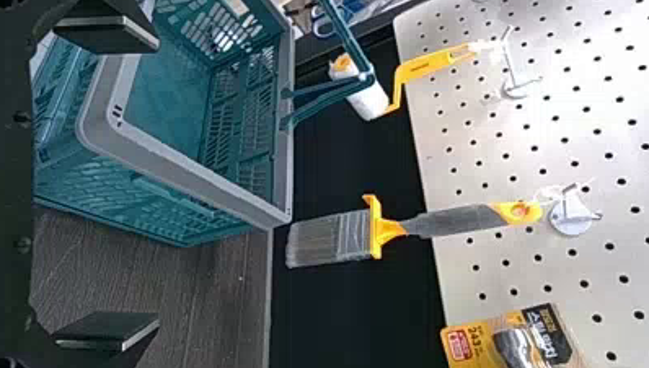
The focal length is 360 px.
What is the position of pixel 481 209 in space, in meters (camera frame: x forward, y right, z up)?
(0.298, 0.134, -0.021)

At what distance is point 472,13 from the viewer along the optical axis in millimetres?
495

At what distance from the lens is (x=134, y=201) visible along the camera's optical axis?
1.140 ft

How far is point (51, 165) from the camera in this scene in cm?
28.0

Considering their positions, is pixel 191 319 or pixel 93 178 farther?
pixel 191 319

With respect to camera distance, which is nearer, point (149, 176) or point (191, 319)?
point (149, 176)

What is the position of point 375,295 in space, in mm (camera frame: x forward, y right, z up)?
(442, 64, -139)

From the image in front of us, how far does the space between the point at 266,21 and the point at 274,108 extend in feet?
0.48

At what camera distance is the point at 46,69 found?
1.186 feet

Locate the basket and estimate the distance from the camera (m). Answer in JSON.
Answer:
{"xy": [181, 171], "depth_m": 0.272}

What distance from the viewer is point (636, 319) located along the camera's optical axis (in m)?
0.29

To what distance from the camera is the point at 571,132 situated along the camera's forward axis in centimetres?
36.8

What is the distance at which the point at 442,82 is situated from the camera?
47.6 cm

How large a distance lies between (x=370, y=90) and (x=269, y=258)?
30.1cm

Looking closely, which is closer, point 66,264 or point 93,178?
point 93,178

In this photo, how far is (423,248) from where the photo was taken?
1.405 feet

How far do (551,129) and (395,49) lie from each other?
0.922 feet

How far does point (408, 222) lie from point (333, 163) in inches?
9.46
